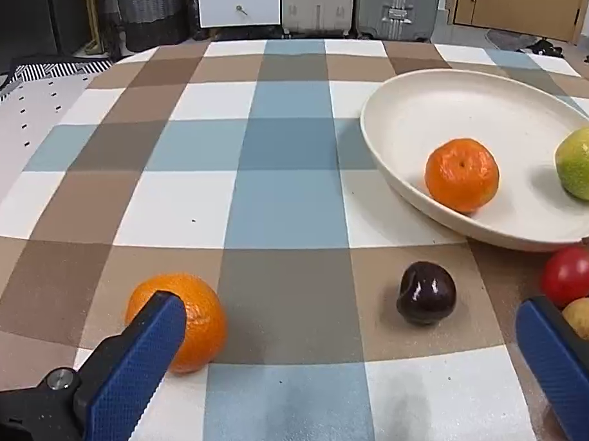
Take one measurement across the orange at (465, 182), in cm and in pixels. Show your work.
Actual span ≈ 4.3 cm
Edges: (443, 145), (480, 206)
Apparent span = √((480 − 443)² + (206 − 145)²) = 71 px
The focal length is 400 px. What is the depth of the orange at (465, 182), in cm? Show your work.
Depth = focal length × actual span ÷ apparent span = 400 × 4.3 ÷ 71 = 24.2 cm
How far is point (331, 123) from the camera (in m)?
0.327
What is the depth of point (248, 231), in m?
0.229
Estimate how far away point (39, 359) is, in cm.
14.3
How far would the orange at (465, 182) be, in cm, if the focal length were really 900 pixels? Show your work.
Depth = focal length × actual span ÷ apparent span = 900 × 4.3 ÷ 71 = 54.5 cm
